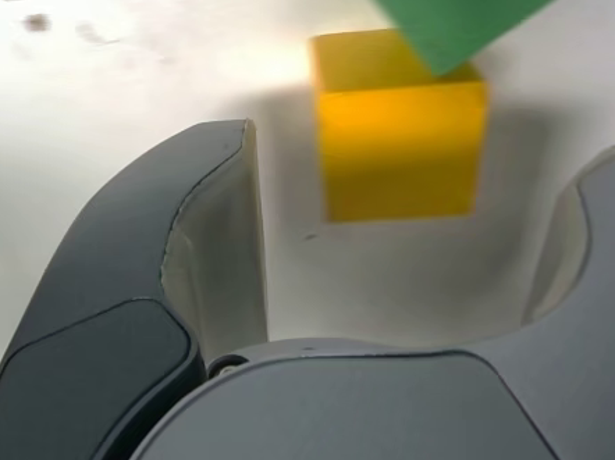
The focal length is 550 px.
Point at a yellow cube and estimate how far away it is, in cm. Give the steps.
Pixel: (400, 127)
Opposite edges: (319, 129), (484, 117)
Span in the image = sqrt((484 - 319)^2 + (129 - 117)^2) = 165 px
True span ≈ 4.0 cm
Depth = focal length * true span / span in the image = 550 * 4.0 / 165 = 13.3 cm
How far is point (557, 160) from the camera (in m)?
0.18
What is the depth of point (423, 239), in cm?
20.4
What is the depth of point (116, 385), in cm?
6.5
